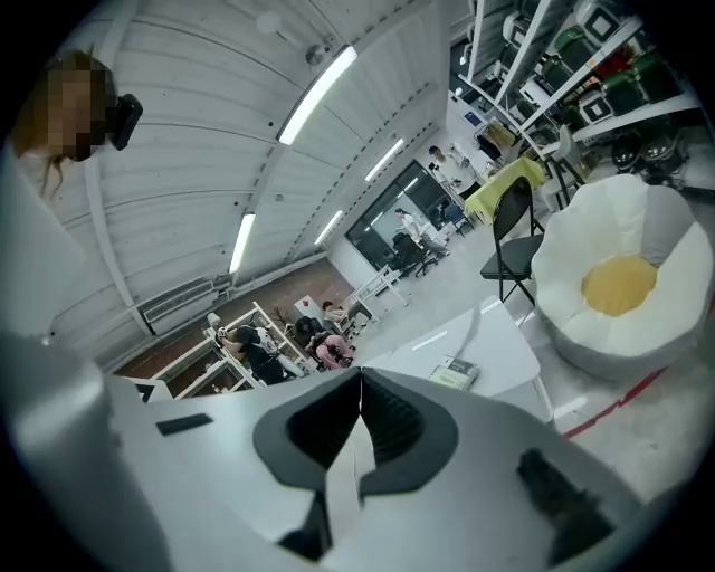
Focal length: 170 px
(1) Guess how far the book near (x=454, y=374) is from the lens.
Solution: 0.52 m
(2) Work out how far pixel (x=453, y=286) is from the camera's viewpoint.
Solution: 2.35 m
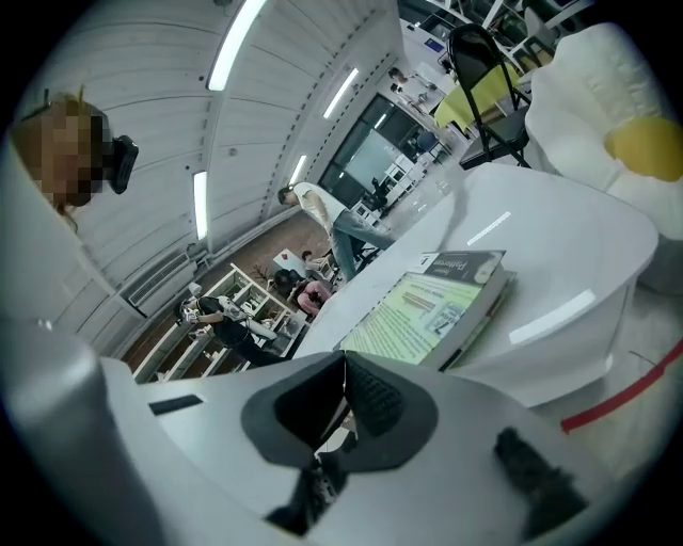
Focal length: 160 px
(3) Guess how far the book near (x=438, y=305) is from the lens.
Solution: 0.18 m
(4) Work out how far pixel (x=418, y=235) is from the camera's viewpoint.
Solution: 0.46 m
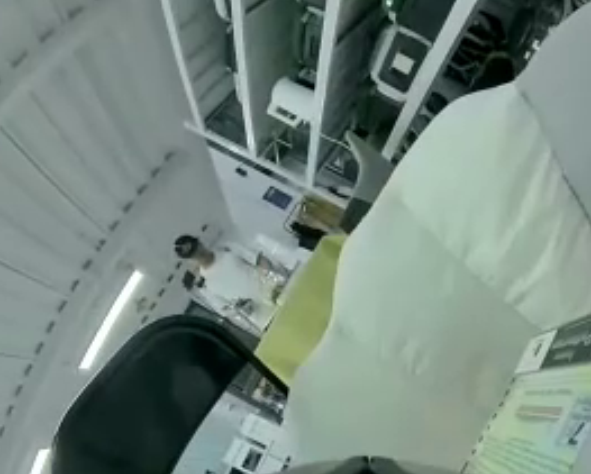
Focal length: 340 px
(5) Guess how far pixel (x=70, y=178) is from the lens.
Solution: 2.84 m
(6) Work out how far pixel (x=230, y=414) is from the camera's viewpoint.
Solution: 4.40 m
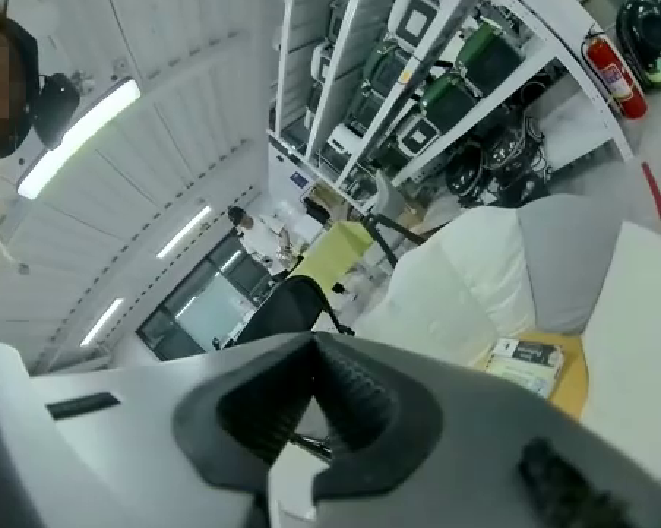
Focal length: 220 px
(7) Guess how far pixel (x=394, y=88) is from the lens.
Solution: 0.98 m
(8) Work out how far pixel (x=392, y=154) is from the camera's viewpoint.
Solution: 1.61 m
